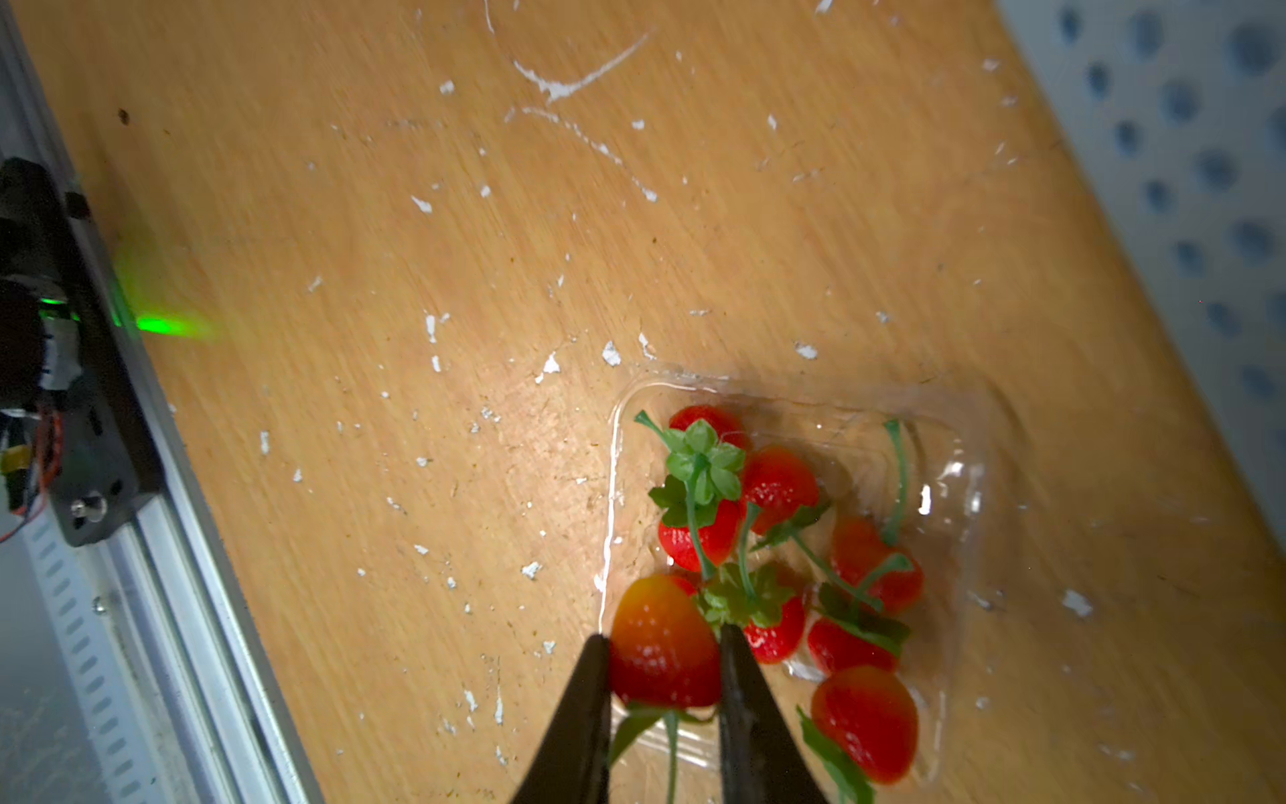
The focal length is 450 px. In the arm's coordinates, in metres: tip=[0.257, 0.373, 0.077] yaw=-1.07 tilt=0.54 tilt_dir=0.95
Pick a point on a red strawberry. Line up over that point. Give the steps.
Red strawberry: pixel (663, 671)
Going straight down, the gripper lands at: (648, 657)
Offset right in the image ~ 0.006 m
Offset up in the image ~ 0.005 m (measured parallel to the ground, though from here the point appears below the landing spot)
Image right, in the arm's axes = (cos(yaw), sin(yaw)) = (cos(-1.07), sin(-1.07)) = (0.480, -0.877)
Image up, in the arm's axes = (-sin(yaw), cos(yaw)) = (0.877, 0.480)
Move = offset right * image right + offset up * image up = 0.006 * (0.480, -0.877) + 0.005 * (0.877, 0.480) = (0.007, -0.003) m
Target = tip + move = (0.257, 0.373) + (0.007, -0.003) = (0.264, 0.370) m
Length of the move = sqrt(0.007**2 + (-0.003)**2) = 0.008 m
Lined up before moving (within 0.02 m)? 0.008 < 0.02, so yes
